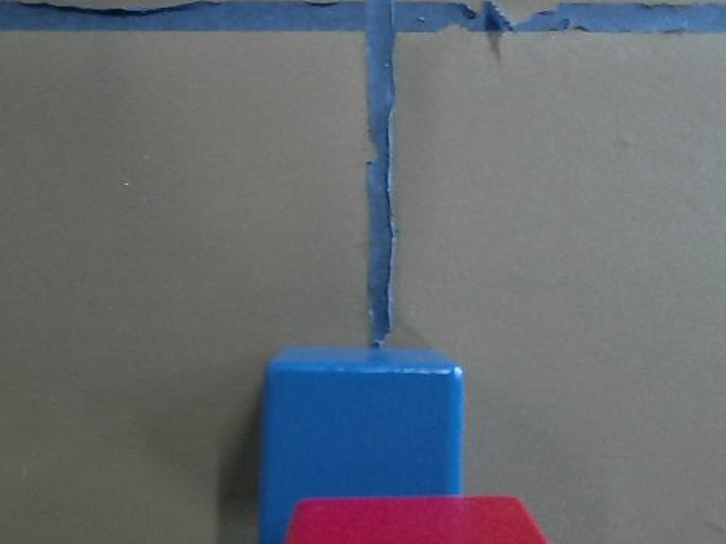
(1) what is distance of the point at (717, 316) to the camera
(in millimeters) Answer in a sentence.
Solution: In camera coordinates, the point at (717, 316) has a depth of 233 millimeters.
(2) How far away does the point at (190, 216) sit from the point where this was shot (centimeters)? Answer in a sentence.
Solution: From where the picture was taken, the point at (190, 216) is about 22.6 centimeters away.
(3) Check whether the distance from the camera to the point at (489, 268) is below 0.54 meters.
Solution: Yes
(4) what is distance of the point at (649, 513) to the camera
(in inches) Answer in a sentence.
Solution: The depth of the point at (649, 513) is 9.1 inches.
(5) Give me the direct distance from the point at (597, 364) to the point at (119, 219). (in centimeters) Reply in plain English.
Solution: Straight-line distance, the point at (597, 364) to the point at (119, 219): 15.9 centimeters.
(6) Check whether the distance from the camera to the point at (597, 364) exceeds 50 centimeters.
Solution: No
